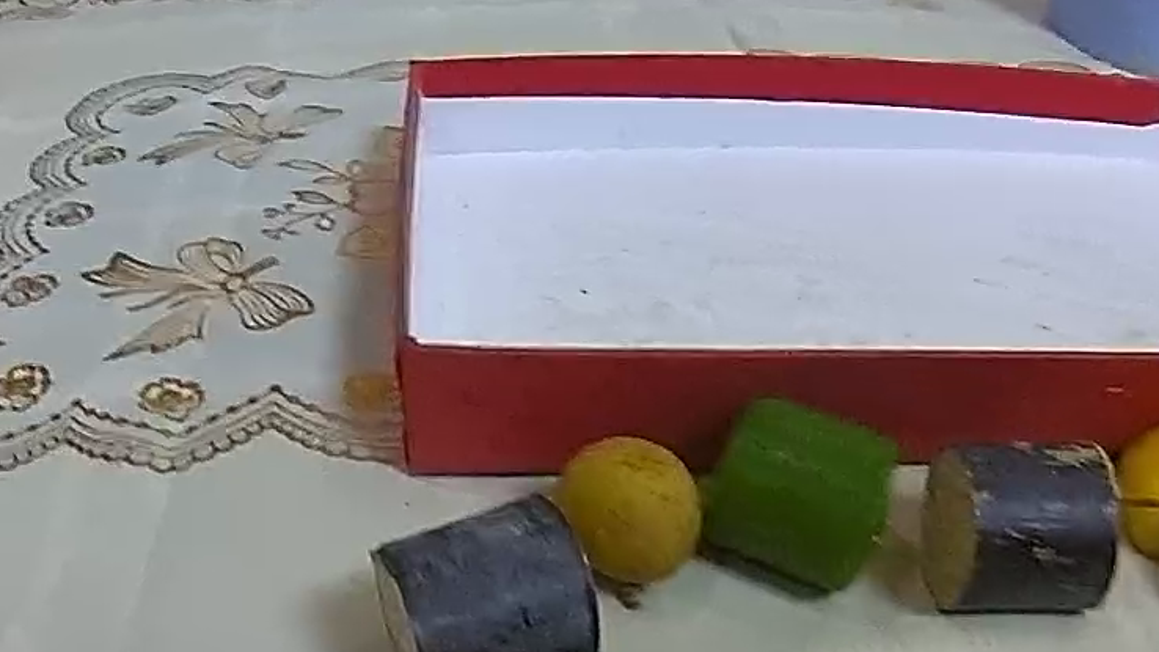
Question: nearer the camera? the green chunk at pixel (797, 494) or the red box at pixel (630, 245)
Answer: the green chunk

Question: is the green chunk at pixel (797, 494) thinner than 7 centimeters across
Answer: yep

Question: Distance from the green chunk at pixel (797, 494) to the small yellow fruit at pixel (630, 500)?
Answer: 3.3 centimeters

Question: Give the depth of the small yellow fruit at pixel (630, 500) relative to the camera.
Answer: 22.1 centimeters

